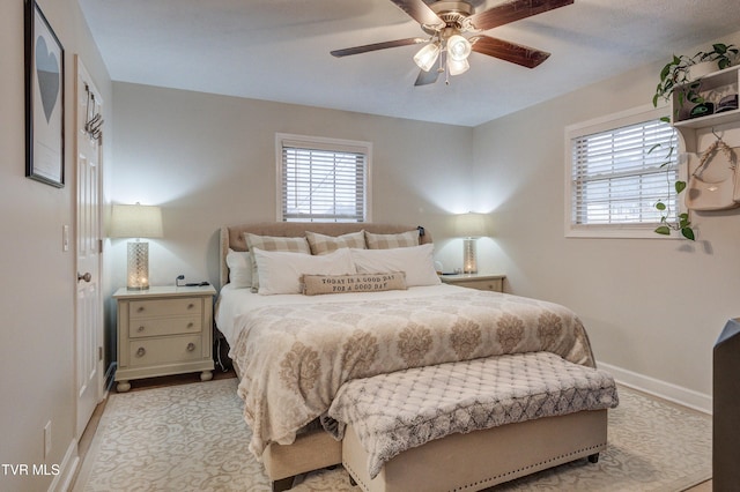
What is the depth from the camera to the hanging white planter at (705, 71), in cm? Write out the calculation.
Edge pixels: (687, 75), (718, 64)
Physical size across the view ≈ 21.2 cm
Apparent size = sqrt((718 - 687)^2 + (75 - 64)^2) = 33 px
Focal length ≈ 420 px
Depth = focal length * physical size / apparent size = 420 * 21.2 / 33 = 269.8 cm
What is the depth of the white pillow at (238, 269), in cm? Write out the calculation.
Edge pixels: (238, 251), (239, 288)
Physical size across the view ≈ 31.7 cm
Apparent size = sqrt((239 - 238)^2 + (288 - 251)^2) = 37 px
Depth = focal length * physical size / apparent size = 420 * 31.7 / 37 = 359.8 cm
